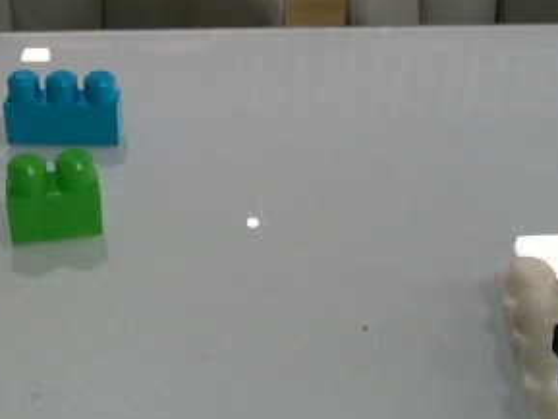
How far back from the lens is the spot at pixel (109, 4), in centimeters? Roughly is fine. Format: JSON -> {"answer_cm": 102}
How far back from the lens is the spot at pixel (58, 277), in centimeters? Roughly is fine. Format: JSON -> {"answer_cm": 49}
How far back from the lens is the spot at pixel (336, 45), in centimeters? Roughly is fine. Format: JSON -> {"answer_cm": 85}
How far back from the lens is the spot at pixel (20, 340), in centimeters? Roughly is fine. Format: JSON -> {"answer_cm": 44}
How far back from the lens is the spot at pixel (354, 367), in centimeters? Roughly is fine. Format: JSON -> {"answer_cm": 45}
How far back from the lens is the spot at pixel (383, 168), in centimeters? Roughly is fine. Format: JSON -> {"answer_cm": 64}
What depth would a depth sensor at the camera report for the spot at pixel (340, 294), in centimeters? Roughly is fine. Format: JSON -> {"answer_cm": 50}
